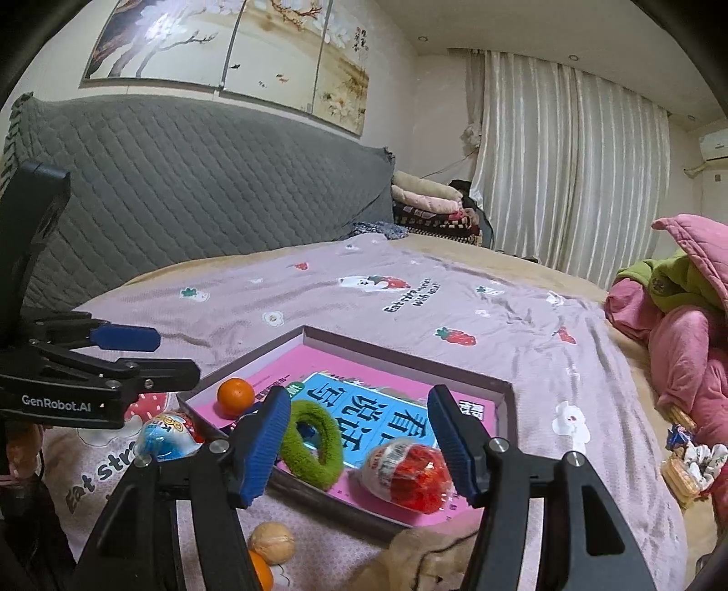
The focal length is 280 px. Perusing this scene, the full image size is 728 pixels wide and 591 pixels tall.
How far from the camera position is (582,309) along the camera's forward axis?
0.65 meters

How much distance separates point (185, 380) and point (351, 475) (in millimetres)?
150

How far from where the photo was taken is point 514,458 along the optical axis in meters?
0.07

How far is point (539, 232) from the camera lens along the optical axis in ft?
7.12

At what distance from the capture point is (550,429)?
26.1 cm

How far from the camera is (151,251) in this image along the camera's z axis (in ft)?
1.96

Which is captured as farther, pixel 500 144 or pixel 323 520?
pixel 500 144

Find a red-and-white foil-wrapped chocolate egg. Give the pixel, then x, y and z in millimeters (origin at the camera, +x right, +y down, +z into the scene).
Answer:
[407, 473], at (30, 100, 159)

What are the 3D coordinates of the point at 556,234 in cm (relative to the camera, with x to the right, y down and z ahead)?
(182.7, -78.2, 207.3)

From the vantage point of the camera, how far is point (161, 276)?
1.948ft

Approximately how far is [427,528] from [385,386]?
223 millimetres

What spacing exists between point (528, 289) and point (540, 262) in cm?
173.5

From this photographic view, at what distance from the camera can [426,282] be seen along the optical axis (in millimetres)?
734

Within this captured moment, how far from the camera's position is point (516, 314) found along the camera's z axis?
593 millimetres

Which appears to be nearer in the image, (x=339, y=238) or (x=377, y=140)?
(x=339, y=238)

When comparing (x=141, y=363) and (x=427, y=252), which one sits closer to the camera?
(x=141, y=363)

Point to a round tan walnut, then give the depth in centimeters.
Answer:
(273, 543), 12.7 centimeters

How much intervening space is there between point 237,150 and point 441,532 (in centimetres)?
106.6

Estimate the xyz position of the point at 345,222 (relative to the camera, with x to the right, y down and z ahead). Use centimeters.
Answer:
(-8.3, -49.7, 140.3)

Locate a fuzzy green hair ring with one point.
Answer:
[311, 443]
